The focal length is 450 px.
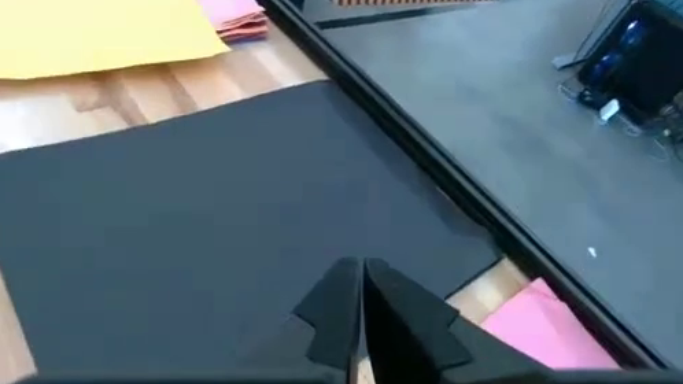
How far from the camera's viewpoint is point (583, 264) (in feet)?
5.616

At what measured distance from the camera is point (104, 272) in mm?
250

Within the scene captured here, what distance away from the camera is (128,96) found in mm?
350

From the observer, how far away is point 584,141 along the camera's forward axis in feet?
7.542

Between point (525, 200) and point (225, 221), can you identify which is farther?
point (525, 200)

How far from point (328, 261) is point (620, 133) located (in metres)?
2.680

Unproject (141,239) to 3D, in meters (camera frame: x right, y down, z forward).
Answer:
(-0.125, 0.030, 0.271)

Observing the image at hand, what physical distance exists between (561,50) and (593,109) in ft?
2.052

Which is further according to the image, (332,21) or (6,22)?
(332,21)

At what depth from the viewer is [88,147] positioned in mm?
305

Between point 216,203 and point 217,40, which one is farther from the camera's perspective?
point 217,40

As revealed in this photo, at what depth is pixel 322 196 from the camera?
13.33 inches

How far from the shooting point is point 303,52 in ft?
1.526

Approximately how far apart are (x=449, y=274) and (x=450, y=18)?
2.813 meters

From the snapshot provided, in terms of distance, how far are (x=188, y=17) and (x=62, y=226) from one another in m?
0.263

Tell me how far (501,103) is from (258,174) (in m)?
2.213

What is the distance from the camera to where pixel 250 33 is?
0.451 metres

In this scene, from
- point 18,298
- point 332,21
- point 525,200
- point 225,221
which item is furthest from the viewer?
point 332,21

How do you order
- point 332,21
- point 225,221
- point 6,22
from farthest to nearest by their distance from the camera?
point 332,21
point 6,22
point 225,221

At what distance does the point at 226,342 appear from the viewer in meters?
0.245

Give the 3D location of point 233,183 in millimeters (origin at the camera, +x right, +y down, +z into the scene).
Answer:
(-79, -6, 322)

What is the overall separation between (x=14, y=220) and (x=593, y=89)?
10.027 ft

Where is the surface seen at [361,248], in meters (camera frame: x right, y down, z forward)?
(0.014, 0.041, 0.317)
